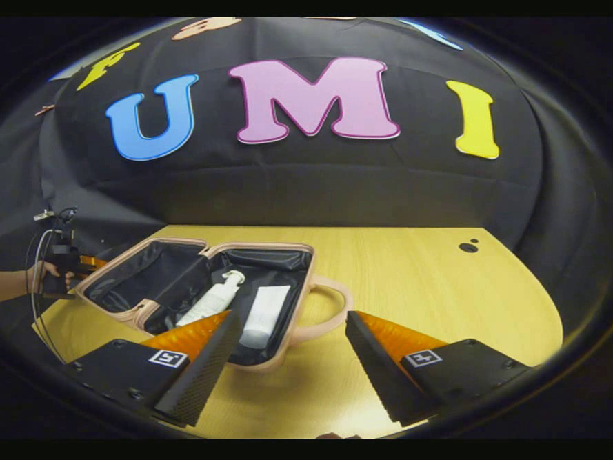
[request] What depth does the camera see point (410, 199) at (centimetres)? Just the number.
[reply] 53.4
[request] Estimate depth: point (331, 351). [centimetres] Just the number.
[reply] 25.5
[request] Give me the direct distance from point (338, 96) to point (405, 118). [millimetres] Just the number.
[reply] 163
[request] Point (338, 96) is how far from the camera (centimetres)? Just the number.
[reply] 39.5
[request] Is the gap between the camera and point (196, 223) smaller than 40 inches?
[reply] Yes.
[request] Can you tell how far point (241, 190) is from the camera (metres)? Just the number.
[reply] 0.549
